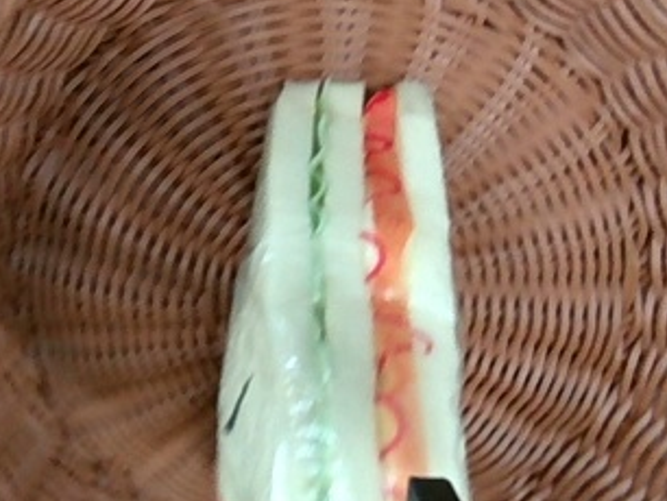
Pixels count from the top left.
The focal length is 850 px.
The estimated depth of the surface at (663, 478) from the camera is 304 millimeters.
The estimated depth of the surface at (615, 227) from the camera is 300 millimeters.
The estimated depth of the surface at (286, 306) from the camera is 222 millimeters.
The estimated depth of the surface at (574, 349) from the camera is 314 millimeters.
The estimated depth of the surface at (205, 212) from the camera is 287 millimeters.
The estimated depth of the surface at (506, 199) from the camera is 294 millimeters.
